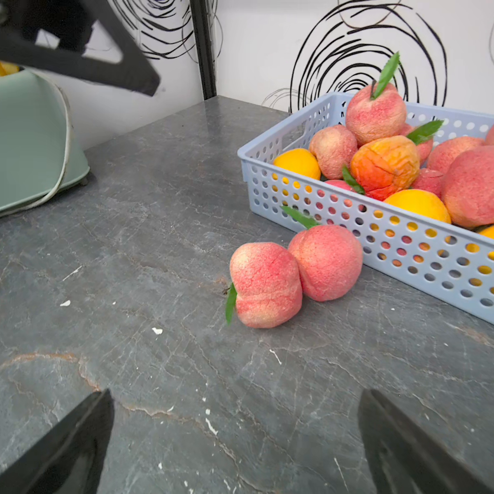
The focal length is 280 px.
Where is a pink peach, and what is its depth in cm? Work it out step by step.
Location: (325, 248)
Opposite edges: (317, 226), (342, 296)
Span in pixels = √((342 - 317)² + (296 - 226)²) = 74 px
Real span ≈ 6.4 cm
Depth = focal length × real span / span in pixels = 280 × 6.4 / 74 = 24.2 cm
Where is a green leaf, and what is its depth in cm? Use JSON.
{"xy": [388, 74], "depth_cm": 33.1}
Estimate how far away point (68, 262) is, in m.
0.352
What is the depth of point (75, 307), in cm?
30.2
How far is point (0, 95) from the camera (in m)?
0.361
